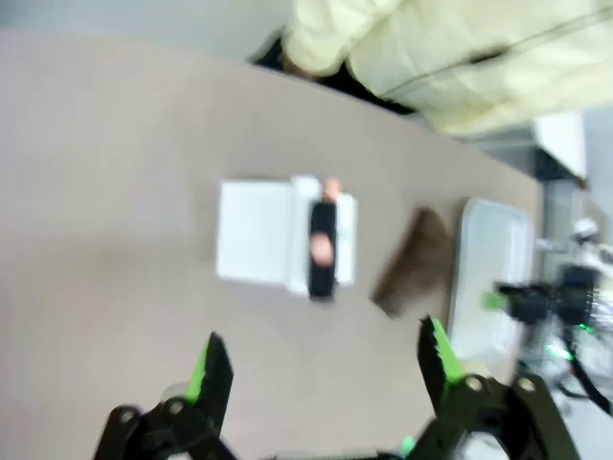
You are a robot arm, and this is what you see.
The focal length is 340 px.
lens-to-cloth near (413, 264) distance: 52 centimetres
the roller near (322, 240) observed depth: 26 centimetres
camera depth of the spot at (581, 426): 241 centimetres
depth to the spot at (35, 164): 25 centimetres
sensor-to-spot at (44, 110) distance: 25 centimetres
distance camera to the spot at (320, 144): 43 centimetres
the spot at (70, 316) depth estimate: 28 centimetres
